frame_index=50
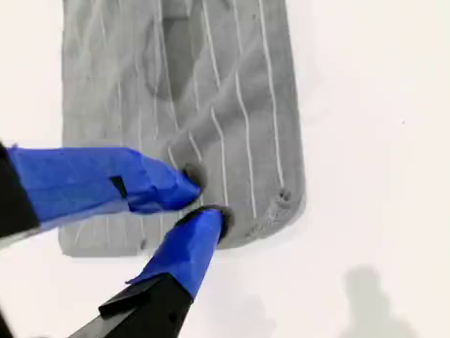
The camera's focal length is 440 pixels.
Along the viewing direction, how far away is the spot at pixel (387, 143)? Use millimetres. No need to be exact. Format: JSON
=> {"estimate_mm": 234}
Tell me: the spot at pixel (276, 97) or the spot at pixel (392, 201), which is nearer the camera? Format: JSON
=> {"estimate": "spot at pixel (392, 201)"}
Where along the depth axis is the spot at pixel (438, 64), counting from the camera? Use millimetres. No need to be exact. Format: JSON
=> {"estimate_mm": 223}
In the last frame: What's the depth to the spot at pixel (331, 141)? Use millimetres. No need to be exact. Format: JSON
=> {"estimate_mm": 253}
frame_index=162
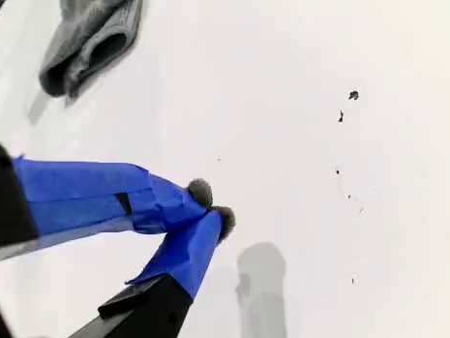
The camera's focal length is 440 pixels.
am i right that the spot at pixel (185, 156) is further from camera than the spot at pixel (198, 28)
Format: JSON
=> {"estimate": false}
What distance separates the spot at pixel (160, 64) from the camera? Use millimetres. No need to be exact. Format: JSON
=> {"estimate_mm": 256}
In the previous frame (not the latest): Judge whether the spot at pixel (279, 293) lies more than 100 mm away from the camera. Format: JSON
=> {"estimate": true}
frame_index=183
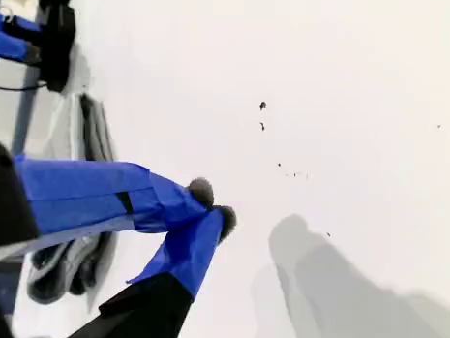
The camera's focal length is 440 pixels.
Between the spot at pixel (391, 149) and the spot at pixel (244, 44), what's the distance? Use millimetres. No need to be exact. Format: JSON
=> {"estimate_mm": 99}
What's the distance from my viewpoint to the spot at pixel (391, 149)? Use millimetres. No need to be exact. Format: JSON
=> {"estimate_mm": 116}
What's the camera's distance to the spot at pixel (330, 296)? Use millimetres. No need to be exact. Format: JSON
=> {"estimate_mm": 127}
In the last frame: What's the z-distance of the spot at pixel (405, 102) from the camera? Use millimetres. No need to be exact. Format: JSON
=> {"estimate_mm": 114}
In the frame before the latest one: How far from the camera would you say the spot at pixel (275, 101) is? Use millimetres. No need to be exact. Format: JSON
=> {"estimate_mm": 179}
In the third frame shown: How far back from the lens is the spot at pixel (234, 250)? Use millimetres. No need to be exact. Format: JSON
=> {"estimate_mm": 174}
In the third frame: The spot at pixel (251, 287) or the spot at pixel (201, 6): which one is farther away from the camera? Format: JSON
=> {"estimate": "spot at pixel (201, 6)"}
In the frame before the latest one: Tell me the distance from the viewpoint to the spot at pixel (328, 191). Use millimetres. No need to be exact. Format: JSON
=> {"estimate_mm": 146}
